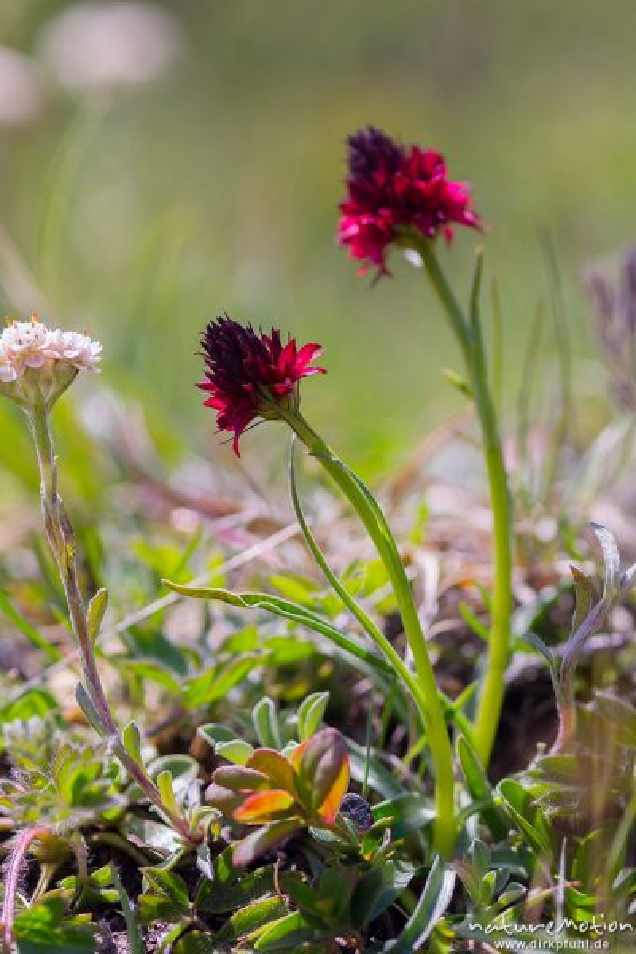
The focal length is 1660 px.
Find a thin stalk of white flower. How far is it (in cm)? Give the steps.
Pixel: (77, 608)
Edges: (29, 407), (188, 840)
Size in the image = √((188 - 29)² + (840 - 407)²) = 461 px
Real size ≈ 7.0 cm
Depth = focal length · real size / size in the image = 1660 · 7.0 / 461 = 25.2 cm
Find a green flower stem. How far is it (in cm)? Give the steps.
Pixel: (498, 500)
Edges: (426, 242), (488, 757)
Size in the image = √((488 - 426)² + (757 - 242)²) = 519 px
Real size ≈ 8.8 cm
Depth = focal length · real size / size in the image = 1660 · 8.8 / 519 = 28.1 cm
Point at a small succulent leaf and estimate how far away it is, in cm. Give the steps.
Pixel: (321, 771)
Edges: (321, 816), (323, 729)
Size in the image = √((323 - 321)² + (816 - 729)²) = 87 px
Real size ≈ 1.3 cm
Depth = focal length · real size / size in the image = 1660 · 1.3 / 87 = 24.8 cm
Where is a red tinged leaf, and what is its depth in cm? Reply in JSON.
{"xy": [336, 794], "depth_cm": 24.4}
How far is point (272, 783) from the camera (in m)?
0.244
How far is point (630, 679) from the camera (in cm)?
30.9
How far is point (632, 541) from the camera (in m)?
0.349
